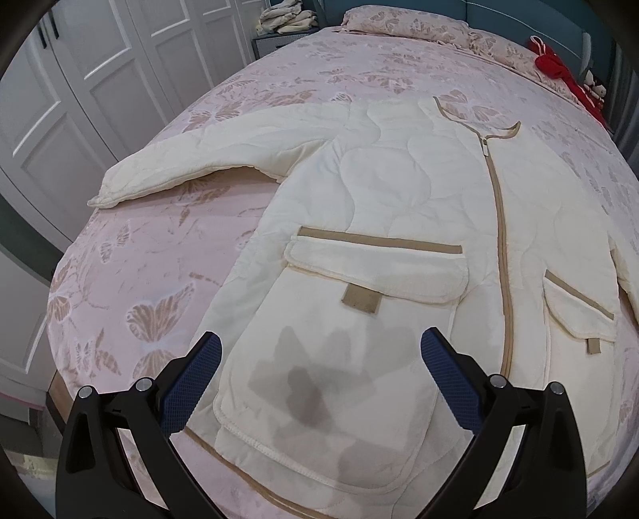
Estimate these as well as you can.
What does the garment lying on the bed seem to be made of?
quilted fabric

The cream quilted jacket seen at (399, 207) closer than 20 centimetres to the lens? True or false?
false

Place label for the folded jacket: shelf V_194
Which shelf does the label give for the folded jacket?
The label gives shelf V_194 for the folded jacket.

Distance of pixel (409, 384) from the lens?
15.7 centimetres

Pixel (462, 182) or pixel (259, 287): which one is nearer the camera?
pixel (259, 287)

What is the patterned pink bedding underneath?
the cream jacket

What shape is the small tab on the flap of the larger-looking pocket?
The tab is roughly rectangular.

